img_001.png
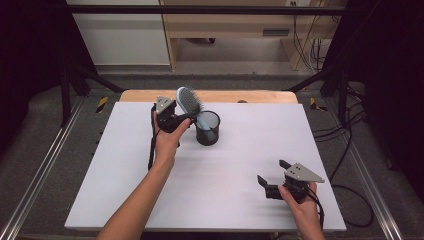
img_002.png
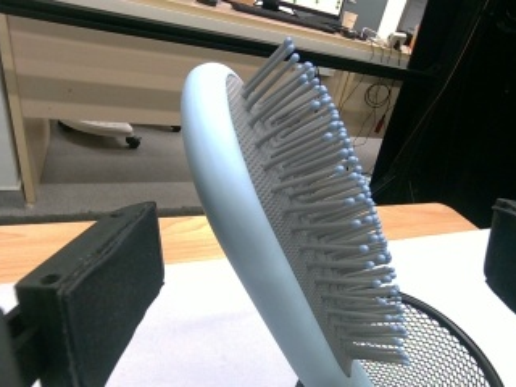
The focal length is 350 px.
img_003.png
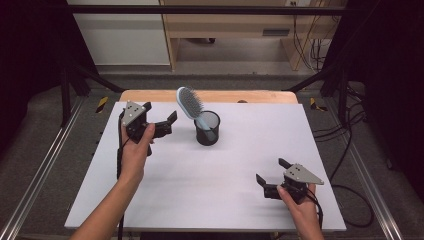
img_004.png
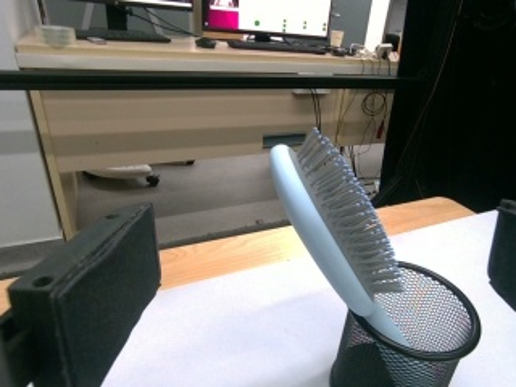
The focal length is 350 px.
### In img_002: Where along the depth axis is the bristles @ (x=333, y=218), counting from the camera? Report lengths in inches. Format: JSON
{"estimate_in": 3.5}

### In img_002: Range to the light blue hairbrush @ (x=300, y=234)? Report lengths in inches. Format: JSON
{"estimate_in": 3.5}

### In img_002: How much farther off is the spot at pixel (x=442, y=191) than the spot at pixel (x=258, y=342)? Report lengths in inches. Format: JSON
{"estimate_in": 47.0}

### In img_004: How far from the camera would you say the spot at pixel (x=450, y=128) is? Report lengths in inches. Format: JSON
{"estimate_in": 54.2}

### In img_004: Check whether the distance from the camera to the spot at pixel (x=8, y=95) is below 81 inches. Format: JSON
{"estimate": true}

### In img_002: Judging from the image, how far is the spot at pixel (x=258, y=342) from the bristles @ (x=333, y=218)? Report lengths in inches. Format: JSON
{"estimate_in": 7.8}

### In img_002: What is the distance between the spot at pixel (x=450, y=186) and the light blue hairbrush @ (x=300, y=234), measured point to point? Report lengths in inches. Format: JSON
{"estimate_in": 61.8}

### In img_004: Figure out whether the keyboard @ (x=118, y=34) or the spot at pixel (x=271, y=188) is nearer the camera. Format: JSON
{"estimate": "keyboard @ (x=118, y=34)"}

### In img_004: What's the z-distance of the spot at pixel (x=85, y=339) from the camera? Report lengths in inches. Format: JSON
{"estimate_in": 2.5}

